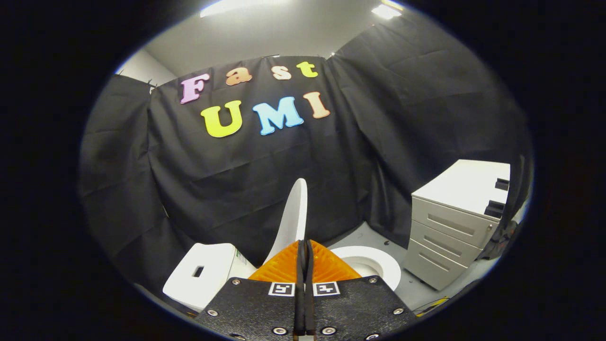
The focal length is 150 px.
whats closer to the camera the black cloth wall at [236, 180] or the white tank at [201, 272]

The white tank.

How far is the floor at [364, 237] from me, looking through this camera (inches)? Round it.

~44in.

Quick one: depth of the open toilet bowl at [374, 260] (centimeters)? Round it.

~40cm.

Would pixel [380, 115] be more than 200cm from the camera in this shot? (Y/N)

N.

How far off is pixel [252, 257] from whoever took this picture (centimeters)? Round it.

~99cm.

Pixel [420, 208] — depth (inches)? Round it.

~18in.

